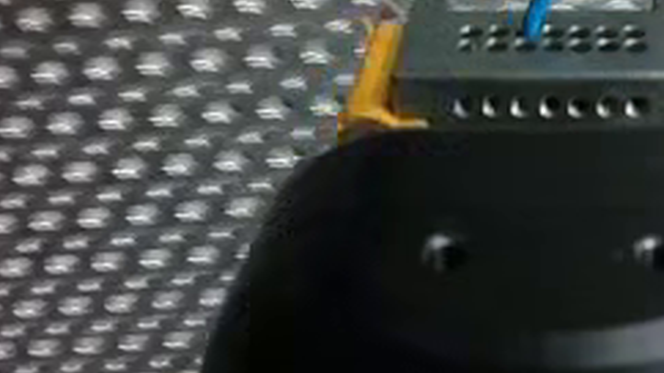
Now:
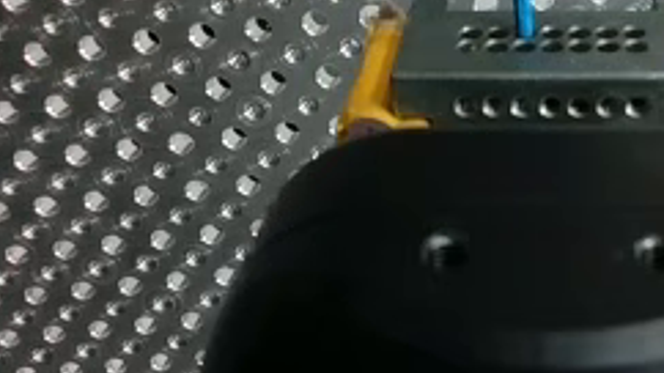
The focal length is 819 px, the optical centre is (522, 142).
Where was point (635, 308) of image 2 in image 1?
on the gripper
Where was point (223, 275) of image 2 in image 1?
hidden
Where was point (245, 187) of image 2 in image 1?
hidden
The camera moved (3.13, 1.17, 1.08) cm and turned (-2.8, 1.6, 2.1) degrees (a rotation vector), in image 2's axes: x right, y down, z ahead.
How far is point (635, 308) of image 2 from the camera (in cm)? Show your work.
Match in image 1: it moves with the camera, so can't triangulate
Estimated depth ≈ 7.2 cm
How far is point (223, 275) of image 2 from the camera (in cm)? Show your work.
Match in image 1: hidden, so can't triangulate
Estimated depth ≈ 33.8 cm
